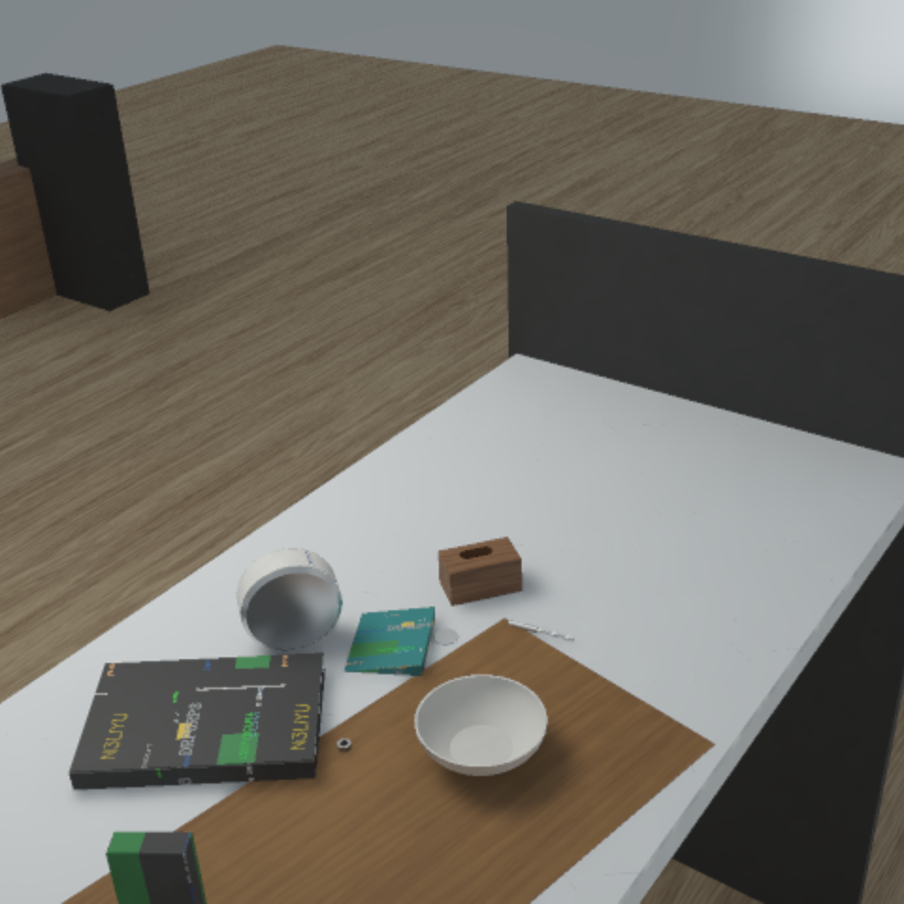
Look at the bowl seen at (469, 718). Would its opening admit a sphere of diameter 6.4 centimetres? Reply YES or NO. YES.
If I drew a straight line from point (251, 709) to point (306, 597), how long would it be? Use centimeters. 10.6 centimetres.
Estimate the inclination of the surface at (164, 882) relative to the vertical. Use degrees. 0 deg.
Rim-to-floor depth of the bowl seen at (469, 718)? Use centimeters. 2.8 centimetres.
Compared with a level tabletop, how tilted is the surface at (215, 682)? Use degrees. 0 deg.
